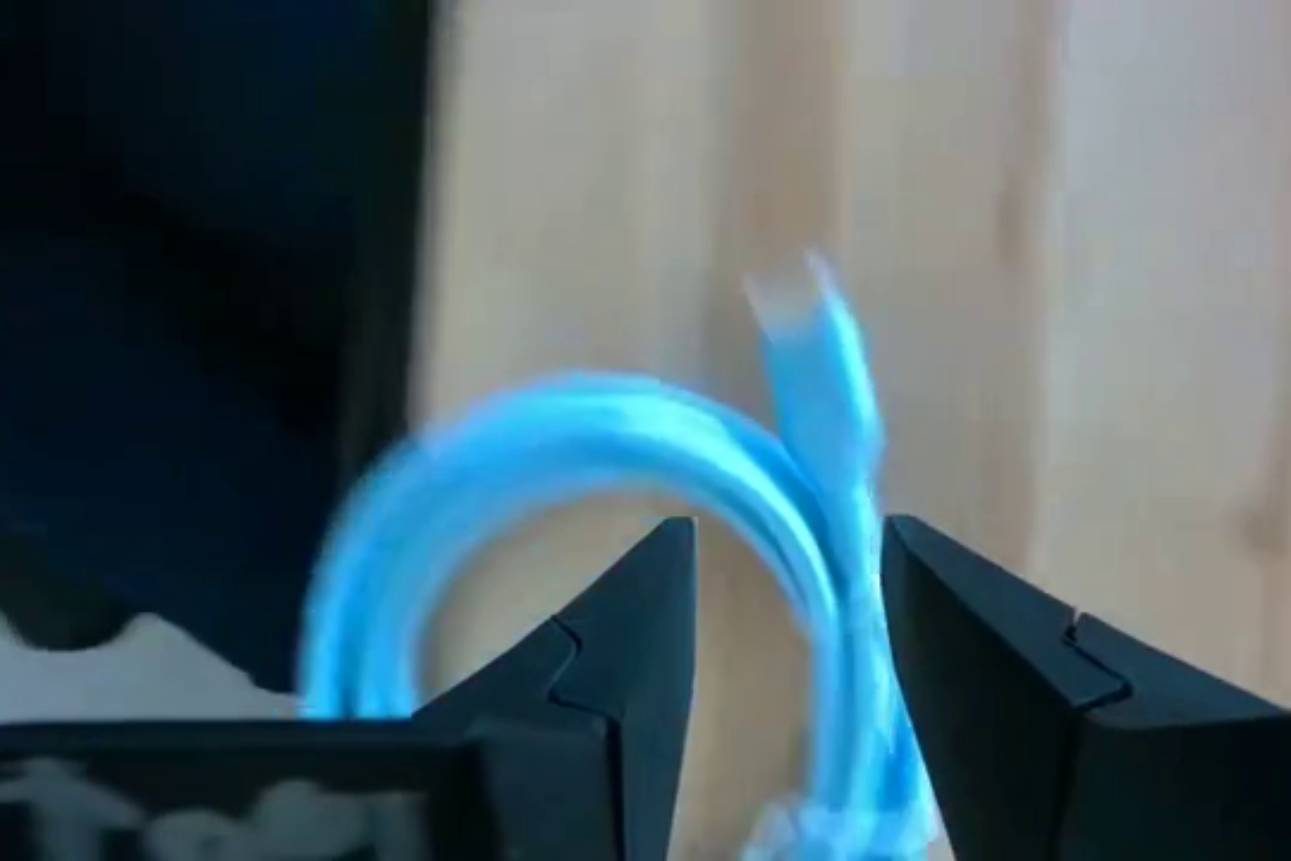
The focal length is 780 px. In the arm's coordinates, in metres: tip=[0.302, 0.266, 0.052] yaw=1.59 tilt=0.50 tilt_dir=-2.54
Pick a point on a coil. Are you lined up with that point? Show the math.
Coil: pixel (840, 599)
Spot straight below the gripper: (854, 534)
Offset right in the image ≈ -0.002 m
Offset up in the image ≈ -0.013 m
Image right, in the arm's axes = (cos(yaw), sin(yaw)) = (cos(1.59), sin(1.59)) = (-0.019, 1.000)
Image up, in the arm's axes = (-sin(yaw), cos(yaw)) = (-1.000, -0.019)
Move = offset right × image right + offset up × image up = -0.002 × (-0.019, 1.000) + (-0.013) × (-1.000, -0.019) = (0.013, -0.002) m
New position = tip + move = (0.302, 0.266) + (0.013, -0.002) = (0.315, 0.264) m
Distance to move = √(0.013² + (-0.002)²) = 0.013 m
Lined up (within 0.02 m)? 0.013 < 0.02, so yes
